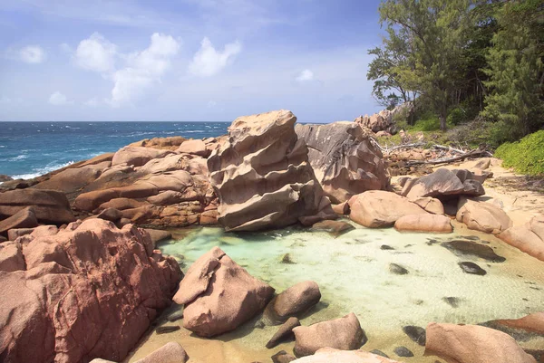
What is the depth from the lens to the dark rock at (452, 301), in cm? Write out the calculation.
Opposite edges: (444, 297), (457, 307)
True size across the view ≈ 28.3 cm
Size in pixels = √((457 - 444)² + (307 - 297)²) = 16 px
Focal length ≈ 360 px
Distance from the camera = focal length × true size / size in pixels = 360 × 28.3 / 16 = 636.8 cm
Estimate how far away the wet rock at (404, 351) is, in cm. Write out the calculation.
Opposite edges: (393, 351), (412, 352)
True size across the view ≈ 25.1 cm
Size in pixels = √((412 - 393)² + (352 - 351)²) = 19 px
Distance from the camera = focal length × true size / size in pixels = 360 × 25.1 / 19 = 475.6 cm
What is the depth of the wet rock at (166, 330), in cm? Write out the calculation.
Opposite edges: (155, 330), (180, 326)
True size across the view ≈ 38.4 cm
Size in pixels = √((180 - 155)² + (330 - 326)²) = 25 px
Distance from the camera = focal length × true size / size in pixels = 360 × 38.4 / 25 = 553.0 cm
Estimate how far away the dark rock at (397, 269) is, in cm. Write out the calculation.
Opposite edges: (389, 265), (408, 273)
True size across the view ≈ 41.8 cm
Size in pixels = √((408 - 389)² + (273 - 265)²) = 21 px
Distance from the camera = focal length × true size / size in pixels = 360 × 41.8 / 21 = 716.6 cm
